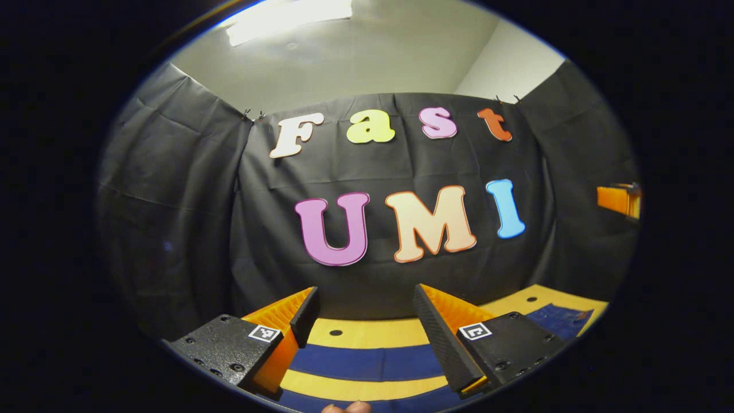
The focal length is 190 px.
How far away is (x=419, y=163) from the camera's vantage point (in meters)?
0.73

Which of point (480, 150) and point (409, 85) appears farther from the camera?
point (409, 85)

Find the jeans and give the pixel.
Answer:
[370, 362]

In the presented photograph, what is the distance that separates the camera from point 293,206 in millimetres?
748

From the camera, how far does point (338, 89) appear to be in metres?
1.62

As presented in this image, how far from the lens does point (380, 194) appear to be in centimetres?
72.1

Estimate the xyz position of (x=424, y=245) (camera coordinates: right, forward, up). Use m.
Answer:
(0.229, 0.688, -0.157)

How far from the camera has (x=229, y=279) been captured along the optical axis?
2.345ft

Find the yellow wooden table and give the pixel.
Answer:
(367, 331)

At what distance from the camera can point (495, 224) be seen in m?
0.67

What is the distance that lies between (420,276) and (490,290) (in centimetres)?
37.3

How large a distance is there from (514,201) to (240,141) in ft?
4.85

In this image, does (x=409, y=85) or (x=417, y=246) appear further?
(x=409, y=85)

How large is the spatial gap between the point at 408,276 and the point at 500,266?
441 mm

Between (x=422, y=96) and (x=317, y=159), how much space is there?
66.9 cm

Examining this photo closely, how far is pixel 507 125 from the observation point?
71.0 centimetres

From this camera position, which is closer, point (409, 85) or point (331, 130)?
point (331, 130)

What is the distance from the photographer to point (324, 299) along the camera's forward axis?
28.26 inches

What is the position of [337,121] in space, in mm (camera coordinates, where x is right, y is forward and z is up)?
(-140, 777, 478)
